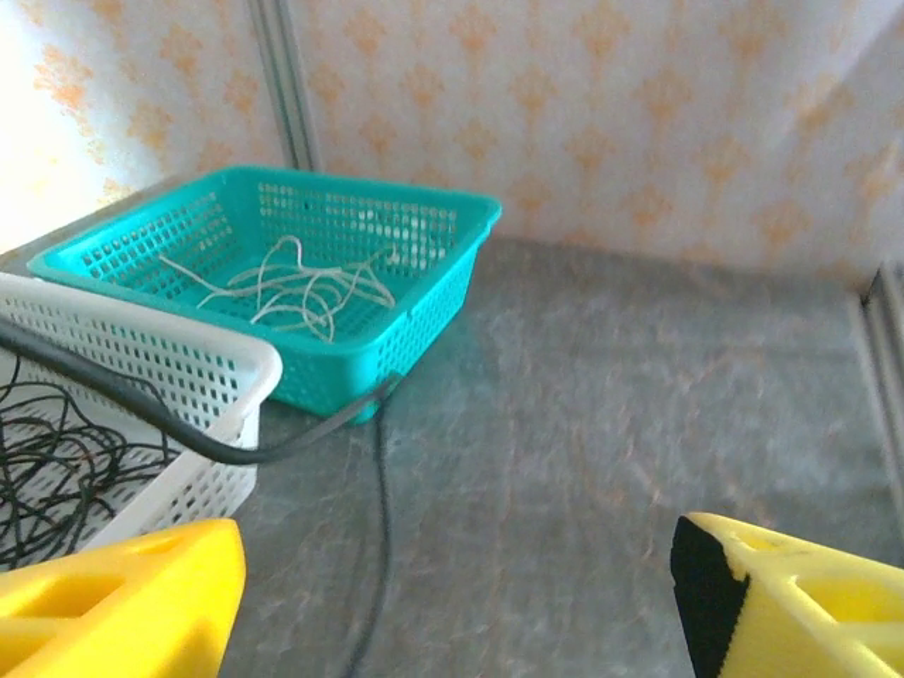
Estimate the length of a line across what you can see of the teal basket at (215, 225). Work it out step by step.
Real size ≈ 37.2 cm
Edge pixels: (35, 257), (457, 312)
Apparent size = sqrt((457 - 35)^2 + (312 - 257)^2) = 426 px
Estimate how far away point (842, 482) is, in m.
0.368
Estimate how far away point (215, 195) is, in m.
0.622
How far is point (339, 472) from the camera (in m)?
0.402
